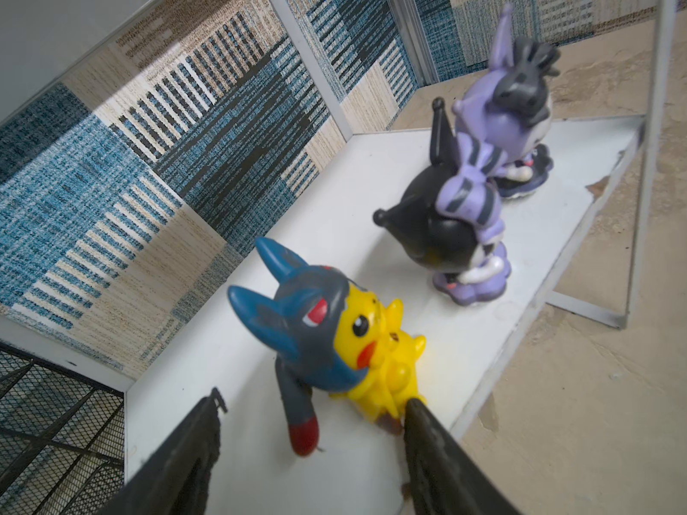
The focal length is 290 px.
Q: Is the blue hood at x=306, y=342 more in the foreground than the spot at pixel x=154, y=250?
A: Yes.
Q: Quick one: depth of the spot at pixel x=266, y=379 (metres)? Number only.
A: 0.153
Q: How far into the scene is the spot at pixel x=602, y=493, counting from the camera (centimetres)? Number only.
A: 19.5
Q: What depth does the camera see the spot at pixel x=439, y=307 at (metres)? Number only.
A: 0.129
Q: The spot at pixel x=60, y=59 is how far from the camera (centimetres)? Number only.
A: 14.2
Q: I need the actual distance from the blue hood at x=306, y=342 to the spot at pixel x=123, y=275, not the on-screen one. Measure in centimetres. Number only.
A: 39.9
